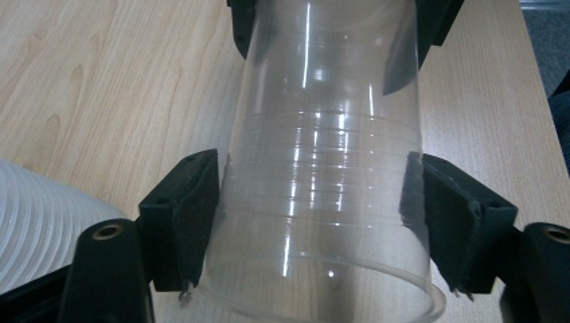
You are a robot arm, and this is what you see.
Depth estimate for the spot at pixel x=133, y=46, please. Depth: 24.9 centimeters.
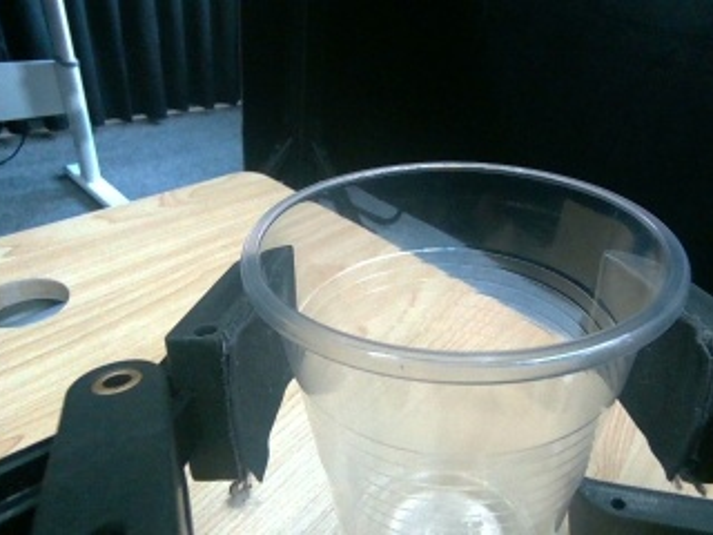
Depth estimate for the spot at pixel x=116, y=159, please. Depth: 186.0 centimeters.
